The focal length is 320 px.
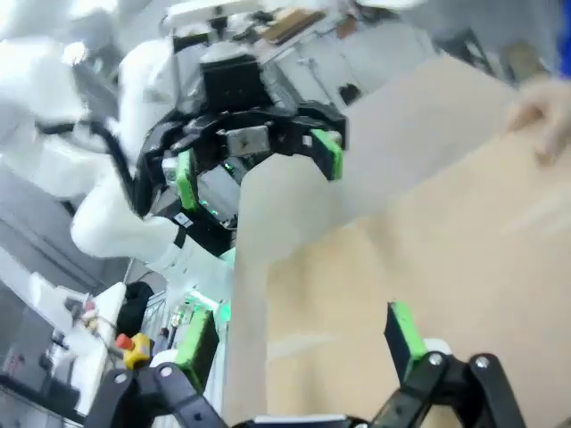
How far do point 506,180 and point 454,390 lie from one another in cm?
22.3

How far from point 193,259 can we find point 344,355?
520 mm

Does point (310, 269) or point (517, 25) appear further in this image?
point (517, 25)

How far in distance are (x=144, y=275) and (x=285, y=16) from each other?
261.5 centimetres

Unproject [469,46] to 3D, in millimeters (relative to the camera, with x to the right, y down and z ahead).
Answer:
(1254, -1189, 1732)

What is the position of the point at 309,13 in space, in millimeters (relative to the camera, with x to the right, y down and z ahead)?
(150, -1355, 1813)

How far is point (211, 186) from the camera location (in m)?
2.31

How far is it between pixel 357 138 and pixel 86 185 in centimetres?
55.7

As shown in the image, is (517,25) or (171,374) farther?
(517,25)

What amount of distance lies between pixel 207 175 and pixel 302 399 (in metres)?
2.17

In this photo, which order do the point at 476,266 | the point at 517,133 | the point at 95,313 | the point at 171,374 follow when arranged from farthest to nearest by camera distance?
the point at 95,313
the point at 517,133
the point at 476,266
the point at 171,374

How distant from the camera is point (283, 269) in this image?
0.33m

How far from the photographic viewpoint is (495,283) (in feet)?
0.64

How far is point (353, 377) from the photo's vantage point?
0.699 feet

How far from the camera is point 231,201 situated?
2.40m

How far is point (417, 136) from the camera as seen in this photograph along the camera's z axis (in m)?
0.51

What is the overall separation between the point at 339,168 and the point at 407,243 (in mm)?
108

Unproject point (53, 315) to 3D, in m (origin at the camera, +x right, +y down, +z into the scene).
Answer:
(-0.717, 0.291, 0.781)

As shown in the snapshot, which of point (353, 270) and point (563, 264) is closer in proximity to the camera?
point (563, 264)

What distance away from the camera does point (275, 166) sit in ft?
2.44

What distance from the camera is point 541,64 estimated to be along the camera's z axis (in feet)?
4.72

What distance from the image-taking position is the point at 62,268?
9.425 feet

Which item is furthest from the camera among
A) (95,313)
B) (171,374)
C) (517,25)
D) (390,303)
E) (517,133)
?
(517,25)
